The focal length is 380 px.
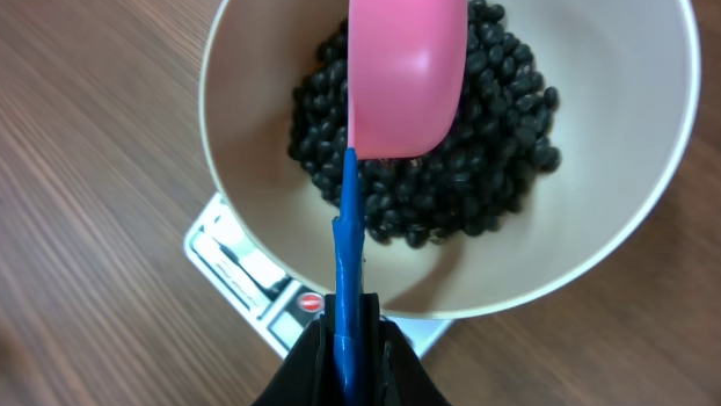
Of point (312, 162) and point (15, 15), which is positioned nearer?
point (312, 162)

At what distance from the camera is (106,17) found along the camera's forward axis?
29.1 cm

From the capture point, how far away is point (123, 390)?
0.252 metres

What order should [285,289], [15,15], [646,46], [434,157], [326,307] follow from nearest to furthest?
[326,307] → [646,46] → [434,157] → [285,289] → [15,15]

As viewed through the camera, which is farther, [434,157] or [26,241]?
[26,241]

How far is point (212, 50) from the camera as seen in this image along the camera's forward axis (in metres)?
0.148

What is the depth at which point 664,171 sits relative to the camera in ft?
0.366

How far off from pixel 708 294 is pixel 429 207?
0.504ft

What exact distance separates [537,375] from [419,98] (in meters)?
0.170

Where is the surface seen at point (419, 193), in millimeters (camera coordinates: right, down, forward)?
(27, -5, 172)

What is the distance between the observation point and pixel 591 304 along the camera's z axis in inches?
7.97

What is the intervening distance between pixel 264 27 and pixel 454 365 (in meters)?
0.201

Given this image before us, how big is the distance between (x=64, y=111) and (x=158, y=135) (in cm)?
9.1

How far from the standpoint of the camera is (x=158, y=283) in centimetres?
25.5

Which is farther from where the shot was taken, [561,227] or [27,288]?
[27,288]

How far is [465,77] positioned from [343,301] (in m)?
0.127

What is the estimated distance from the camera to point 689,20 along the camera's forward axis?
114mm

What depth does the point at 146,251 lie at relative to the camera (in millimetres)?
260

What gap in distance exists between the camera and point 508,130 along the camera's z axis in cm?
16.9

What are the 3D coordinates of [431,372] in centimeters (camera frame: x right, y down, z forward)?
(4.1, 9.7, 21.4)

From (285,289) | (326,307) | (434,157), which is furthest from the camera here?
(285,289)

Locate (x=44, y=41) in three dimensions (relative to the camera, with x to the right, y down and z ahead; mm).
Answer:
(-260, -133, 301)

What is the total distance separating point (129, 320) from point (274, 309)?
11.8cm
